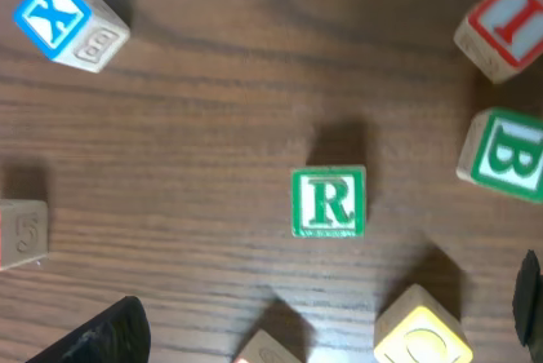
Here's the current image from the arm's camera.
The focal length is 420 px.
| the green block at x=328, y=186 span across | 31mm |
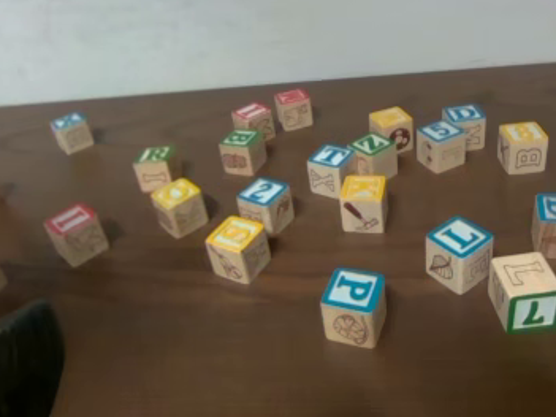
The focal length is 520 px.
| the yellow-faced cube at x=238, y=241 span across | 47mm |
